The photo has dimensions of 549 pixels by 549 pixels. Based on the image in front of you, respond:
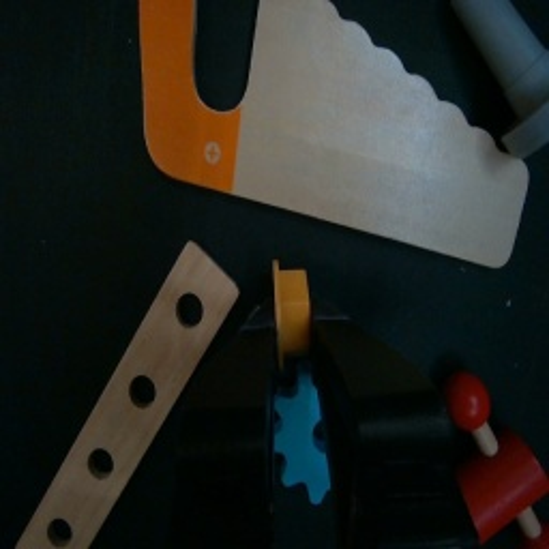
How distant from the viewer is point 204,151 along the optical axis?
5.20 inches

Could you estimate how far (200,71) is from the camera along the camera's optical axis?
0.432 ft

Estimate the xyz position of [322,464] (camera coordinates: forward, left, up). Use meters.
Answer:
(0.157, -0.022, -0.067)

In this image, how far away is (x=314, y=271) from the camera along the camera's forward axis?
144 millimetres

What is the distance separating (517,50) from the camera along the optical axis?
4.57 inches

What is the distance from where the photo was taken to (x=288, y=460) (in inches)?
6.17

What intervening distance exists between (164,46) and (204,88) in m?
0.018

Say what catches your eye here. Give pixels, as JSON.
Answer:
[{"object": "yellow nut", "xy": [290, 307]}, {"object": "wooden saw", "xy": [363, 131]}]

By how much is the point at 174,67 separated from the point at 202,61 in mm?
11

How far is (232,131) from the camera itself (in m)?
0.132

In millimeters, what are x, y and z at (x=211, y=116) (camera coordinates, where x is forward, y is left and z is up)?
(130, 25, 45)

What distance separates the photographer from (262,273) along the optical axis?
0.144 metres

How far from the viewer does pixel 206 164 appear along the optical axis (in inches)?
5.23
